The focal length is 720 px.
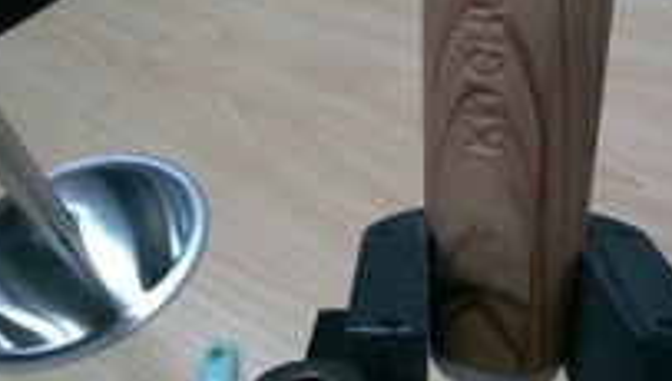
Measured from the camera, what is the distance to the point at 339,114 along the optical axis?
45.1cm

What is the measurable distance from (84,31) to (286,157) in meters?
0.239

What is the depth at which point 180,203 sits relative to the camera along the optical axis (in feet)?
1.367

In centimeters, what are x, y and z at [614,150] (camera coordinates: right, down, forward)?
(15.4, -2.2, 38.3)

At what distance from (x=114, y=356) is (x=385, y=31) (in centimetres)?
27.8

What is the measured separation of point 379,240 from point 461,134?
1.8 centimetres

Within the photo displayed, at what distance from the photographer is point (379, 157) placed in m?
0.416

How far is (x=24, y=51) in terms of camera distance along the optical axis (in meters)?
0.577

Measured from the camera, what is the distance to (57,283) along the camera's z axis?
15.21 inches

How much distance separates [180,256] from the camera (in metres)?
0.389

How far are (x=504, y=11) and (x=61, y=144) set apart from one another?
0.444 meters

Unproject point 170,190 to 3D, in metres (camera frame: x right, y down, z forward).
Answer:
(-0.092, 0.001, 0.426)

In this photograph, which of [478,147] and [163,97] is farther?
[163,97]

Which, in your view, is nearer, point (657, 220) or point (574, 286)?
point (574, 286)

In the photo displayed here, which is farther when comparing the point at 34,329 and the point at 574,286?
the point at 34,329

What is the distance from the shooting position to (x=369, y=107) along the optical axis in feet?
1.477

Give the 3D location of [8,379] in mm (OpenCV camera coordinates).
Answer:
(-153, 90, 360)

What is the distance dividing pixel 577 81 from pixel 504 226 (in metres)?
0.020

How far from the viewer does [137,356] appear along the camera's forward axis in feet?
1.158

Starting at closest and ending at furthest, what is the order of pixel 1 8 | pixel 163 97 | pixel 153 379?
1. pixel 153 379
2. pixel 163 97
3. pixel 1 8

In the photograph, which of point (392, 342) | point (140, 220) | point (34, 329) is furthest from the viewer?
point (140, 220)

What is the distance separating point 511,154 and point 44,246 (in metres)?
0.364

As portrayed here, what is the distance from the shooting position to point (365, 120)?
44.1cm
